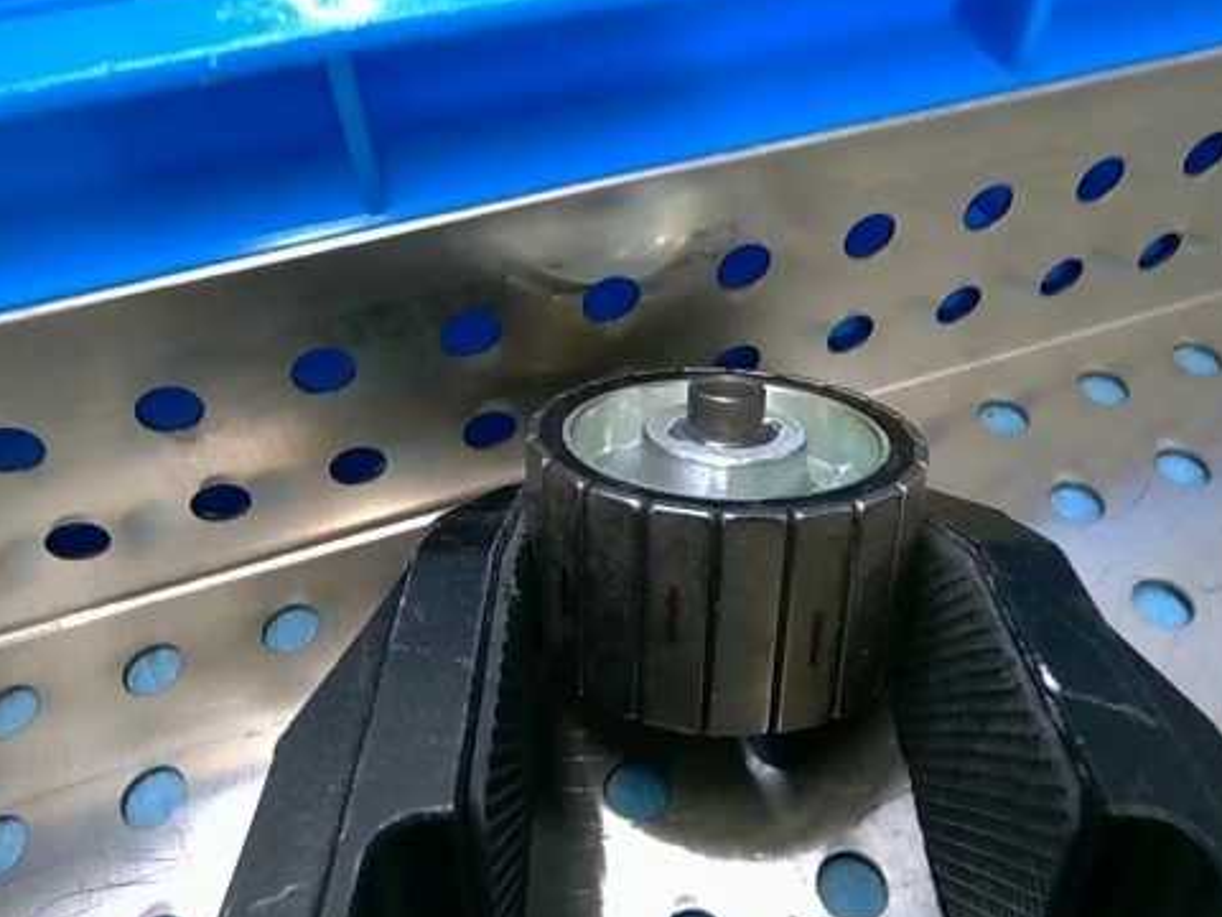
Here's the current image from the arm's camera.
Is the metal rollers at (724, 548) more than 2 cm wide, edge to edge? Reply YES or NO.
YES
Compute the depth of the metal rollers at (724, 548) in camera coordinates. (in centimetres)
It's 7.6 cm away.
